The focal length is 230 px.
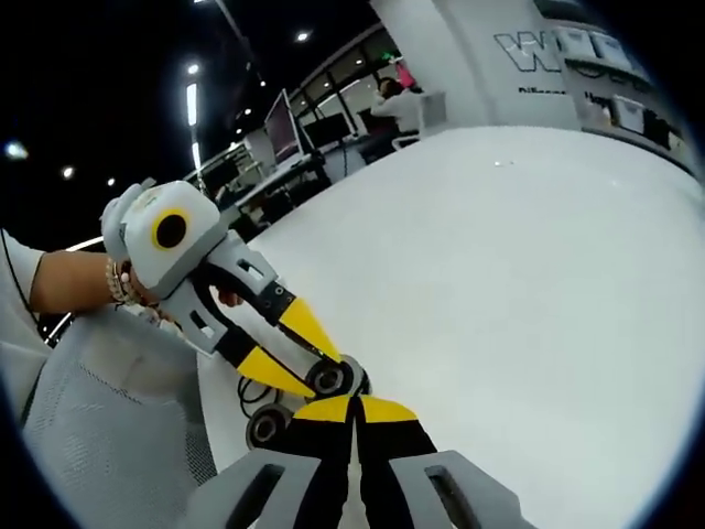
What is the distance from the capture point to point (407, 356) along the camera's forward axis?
0.148 m

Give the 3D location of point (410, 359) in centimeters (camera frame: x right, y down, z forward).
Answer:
(3.6, 5.3, 14.5)

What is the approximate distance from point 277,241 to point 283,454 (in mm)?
445

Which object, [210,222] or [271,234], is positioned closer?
[210,222]

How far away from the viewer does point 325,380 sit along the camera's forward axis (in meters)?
0.135

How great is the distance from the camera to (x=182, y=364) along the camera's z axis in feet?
0.793

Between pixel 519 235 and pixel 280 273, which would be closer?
pixel 519 235

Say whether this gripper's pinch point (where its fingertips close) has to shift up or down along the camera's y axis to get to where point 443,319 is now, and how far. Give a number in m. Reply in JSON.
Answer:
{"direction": "up", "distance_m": 0.033}

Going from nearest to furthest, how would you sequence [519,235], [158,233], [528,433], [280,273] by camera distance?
[528,433] → [158,233] → [519,235] → [280,273]

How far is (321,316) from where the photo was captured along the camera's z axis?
0.217 meters

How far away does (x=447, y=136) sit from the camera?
0.739 meters

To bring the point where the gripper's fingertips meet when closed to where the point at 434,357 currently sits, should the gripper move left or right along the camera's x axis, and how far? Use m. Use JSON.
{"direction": "right", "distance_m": 0.047}

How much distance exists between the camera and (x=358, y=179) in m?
0.594

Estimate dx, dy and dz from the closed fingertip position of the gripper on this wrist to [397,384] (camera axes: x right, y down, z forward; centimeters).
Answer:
(2.2, 0.4, 0.9)

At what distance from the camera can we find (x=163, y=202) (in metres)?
0.101

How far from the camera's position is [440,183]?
0.358m

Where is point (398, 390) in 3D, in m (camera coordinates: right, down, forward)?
(0.026, 0.069, 0.131)

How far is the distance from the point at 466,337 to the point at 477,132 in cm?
86.6

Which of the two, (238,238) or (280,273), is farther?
(280,273)

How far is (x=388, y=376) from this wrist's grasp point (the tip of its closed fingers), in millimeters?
24

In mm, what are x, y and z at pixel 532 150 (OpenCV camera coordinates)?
(403, -295, 352)

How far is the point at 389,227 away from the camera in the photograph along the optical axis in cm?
30.0

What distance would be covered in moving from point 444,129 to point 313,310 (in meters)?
1.997

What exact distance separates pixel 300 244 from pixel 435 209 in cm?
22.6

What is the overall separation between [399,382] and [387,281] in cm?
10.4

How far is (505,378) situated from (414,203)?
28.5cm

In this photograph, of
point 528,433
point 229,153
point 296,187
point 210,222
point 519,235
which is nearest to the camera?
point 528,433
